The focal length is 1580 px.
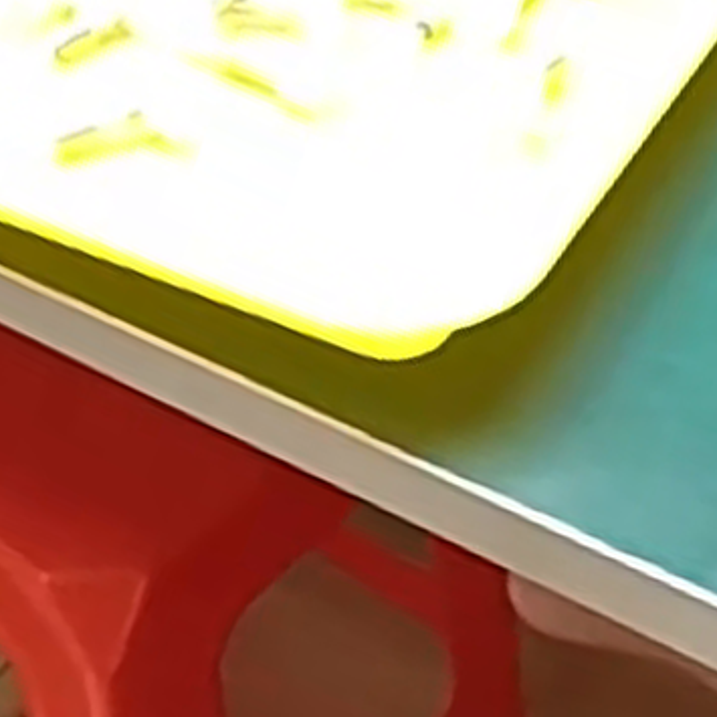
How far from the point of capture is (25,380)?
2.543 ft

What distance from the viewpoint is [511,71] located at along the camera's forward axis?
43.5 cm

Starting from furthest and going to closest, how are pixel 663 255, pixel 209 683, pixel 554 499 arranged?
pixel 209 683, pixel 663 255, pixel 554 499

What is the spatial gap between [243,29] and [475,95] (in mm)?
72

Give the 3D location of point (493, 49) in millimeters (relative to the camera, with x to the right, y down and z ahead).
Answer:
(38, -87, 445)

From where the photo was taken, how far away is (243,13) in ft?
1.49

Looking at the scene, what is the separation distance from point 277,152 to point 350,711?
2.226ft

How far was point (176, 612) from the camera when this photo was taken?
0.68 m

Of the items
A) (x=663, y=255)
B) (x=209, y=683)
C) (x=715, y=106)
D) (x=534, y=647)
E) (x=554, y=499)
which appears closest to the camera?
(x=554, y=499)

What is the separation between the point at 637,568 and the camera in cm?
31.8

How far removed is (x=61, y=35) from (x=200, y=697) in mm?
368

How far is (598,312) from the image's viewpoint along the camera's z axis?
37.0cm

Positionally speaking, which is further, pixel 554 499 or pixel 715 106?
pixel 715 106

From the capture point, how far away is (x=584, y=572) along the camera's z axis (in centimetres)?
32.7

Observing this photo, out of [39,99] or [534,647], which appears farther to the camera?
[534,647]

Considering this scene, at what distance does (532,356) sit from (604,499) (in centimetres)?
4.4

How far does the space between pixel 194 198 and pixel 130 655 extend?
1.032 feet

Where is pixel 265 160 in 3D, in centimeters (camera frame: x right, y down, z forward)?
(-2.4, -5.2, 41.6)

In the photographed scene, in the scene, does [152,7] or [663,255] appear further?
[152,7]

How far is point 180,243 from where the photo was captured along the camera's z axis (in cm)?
39.8

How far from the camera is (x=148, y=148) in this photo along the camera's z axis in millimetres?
417

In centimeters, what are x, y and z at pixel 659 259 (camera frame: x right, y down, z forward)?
(7.2, -2.4, 38.4)

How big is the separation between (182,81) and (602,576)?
19.2 cm
